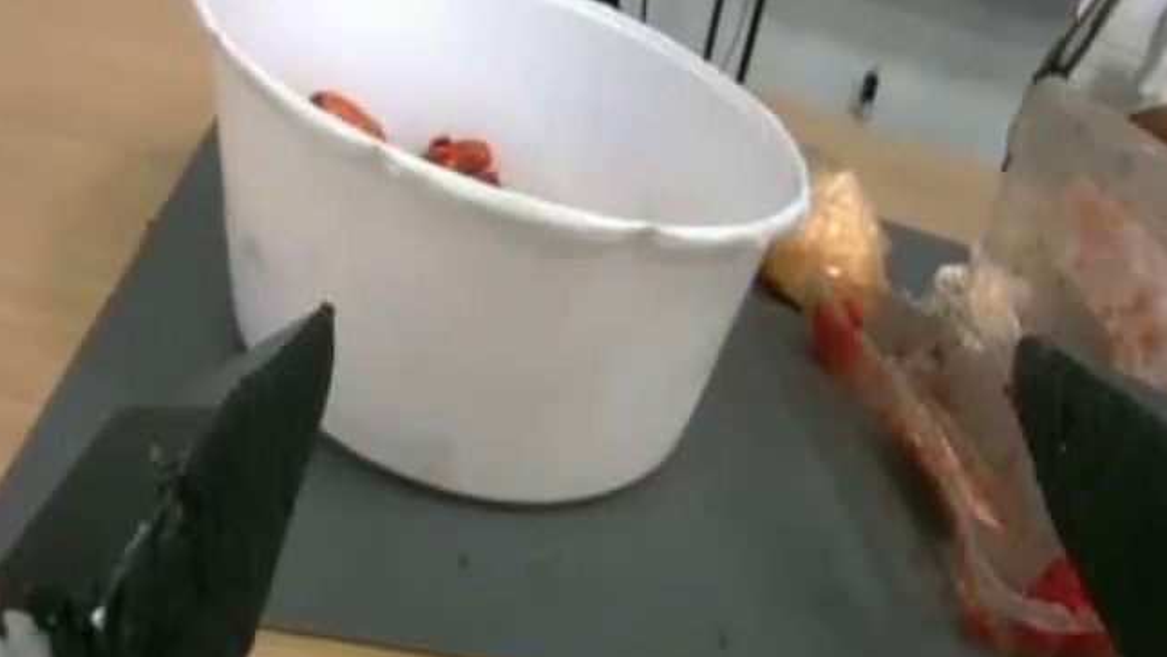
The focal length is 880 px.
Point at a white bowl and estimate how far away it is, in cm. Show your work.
Pixel: (532, 326)
Opposite edges: (218, 98), (719, 349)
Apparent size = √((719 − 218)² + (349 − 98)²) = 560 px
True size ≈ 17.8 cm
Depth = focal length × true size ÷ apparent size = 880 × 17.8 ÷ 560 = 28.0 cm
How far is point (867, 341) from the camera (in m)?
0.439
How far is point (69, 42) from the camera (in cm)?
47.8
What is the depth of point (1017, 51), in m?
3.264
